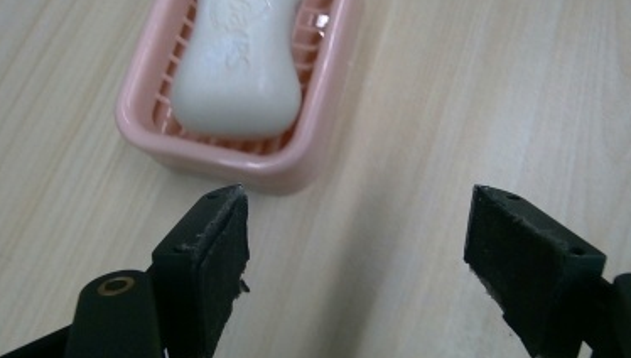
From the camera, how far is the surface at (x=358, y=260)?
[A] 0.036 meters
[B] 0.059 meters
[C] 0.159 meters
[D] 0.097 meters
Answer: [C] 0.159 meters
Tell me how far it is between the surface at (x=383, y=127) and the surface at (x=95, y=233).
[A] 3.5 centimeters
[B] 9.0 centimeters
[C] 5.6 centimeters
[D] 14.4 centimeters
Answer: [D] 14.4 centimeters
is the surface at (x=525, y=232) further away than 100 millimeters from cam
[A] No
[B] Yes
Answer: [A] No
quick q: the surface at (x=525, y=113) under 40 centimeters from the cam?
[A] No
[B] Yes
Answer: [B] Yes
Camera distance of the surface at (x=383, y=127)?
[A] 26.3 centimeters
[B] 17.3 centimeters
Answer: [B] 17.3 centimeters
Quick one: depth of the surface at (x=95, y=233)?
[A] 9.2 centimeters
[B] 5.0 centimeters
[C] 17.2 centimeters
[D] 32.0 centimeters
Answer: [C] 17.2 centimeters
